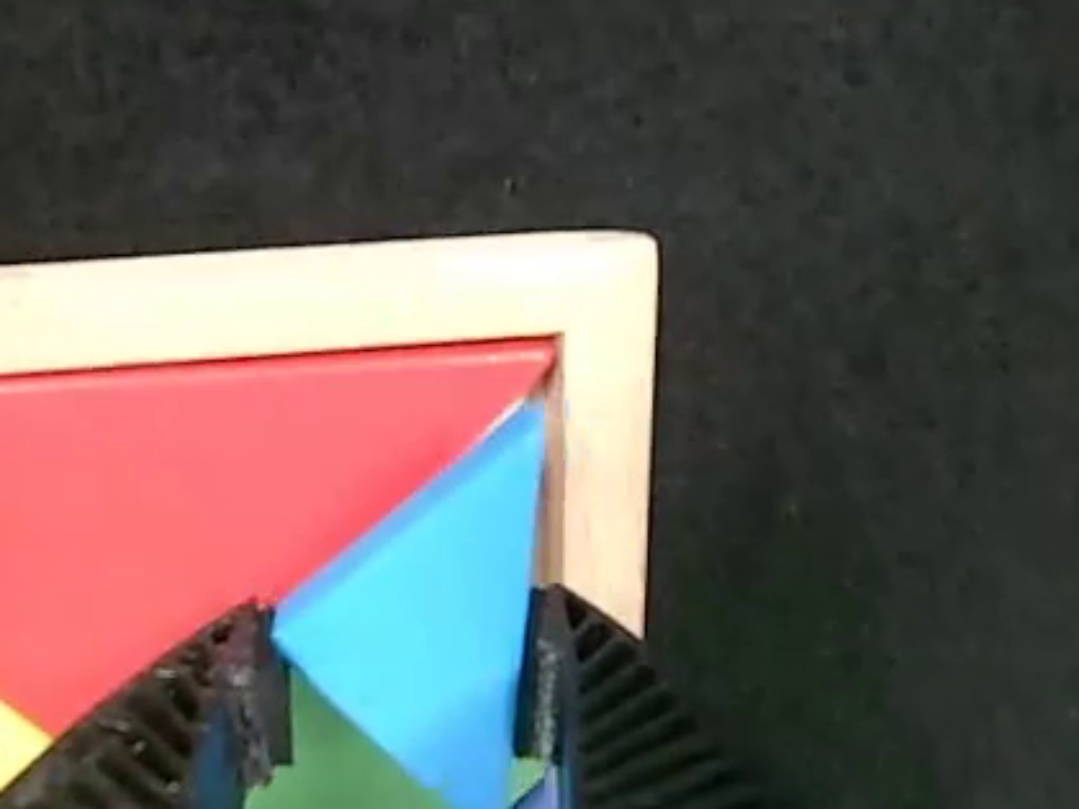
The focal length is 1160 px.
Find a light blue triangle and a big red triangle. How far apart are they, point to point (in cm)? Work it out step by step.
Light blue triangle: at (404, 630), depth ≈ 12.6 cm
Big red triangle: at (50, 527), depth ≈ 13.2 cm
Gap in the image plane ≈ 4.1 cm
Depth gap = 13.2 − 12.6 = 0.6 cm
Distance = √(gap in the image plane² + depth gap²) = √(4.1² + 0.6²) = 4.1 cm
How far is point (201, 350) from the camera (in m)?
0.13
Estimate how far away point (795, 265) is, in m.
0.14
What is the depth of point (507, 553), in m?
0.13
